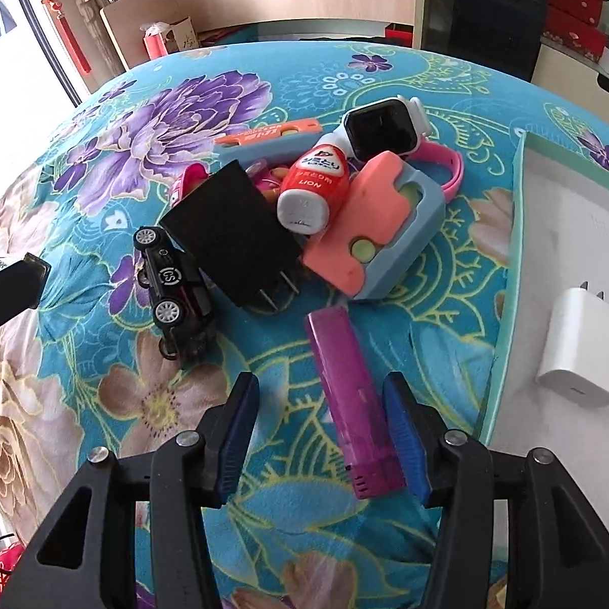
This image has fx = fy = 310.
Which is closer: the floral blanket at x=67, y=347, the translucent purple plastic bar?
translucent purple plastic bar
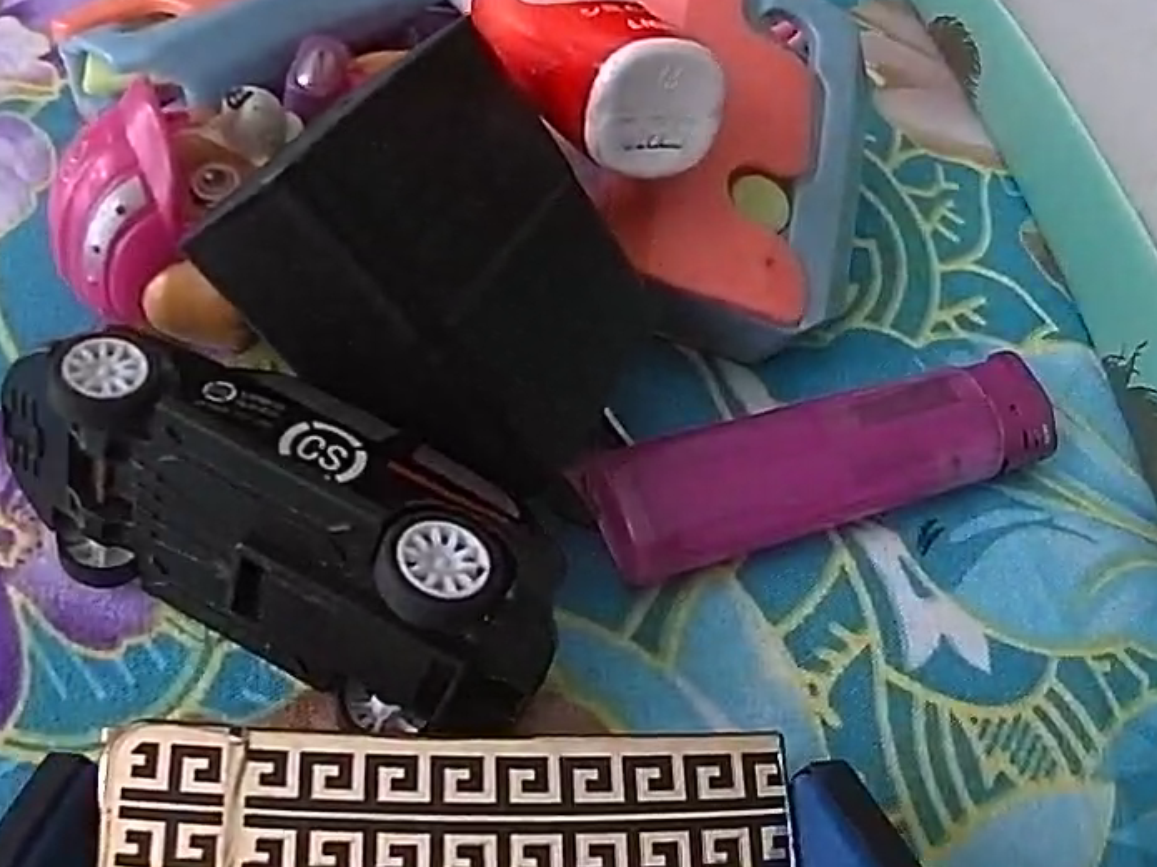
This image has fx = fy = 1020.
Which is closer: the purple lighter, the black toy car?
black toy car
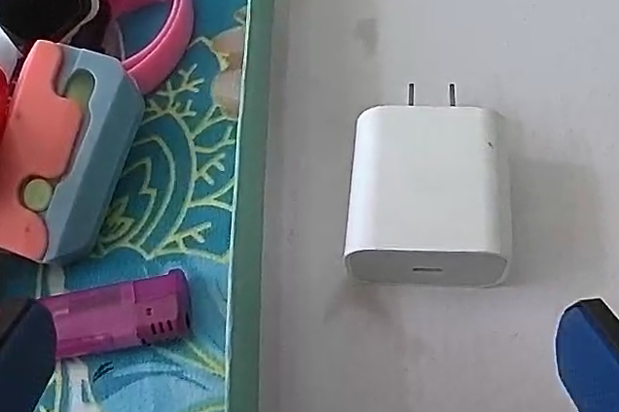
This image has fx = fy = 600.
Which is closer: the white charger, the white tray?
white charger
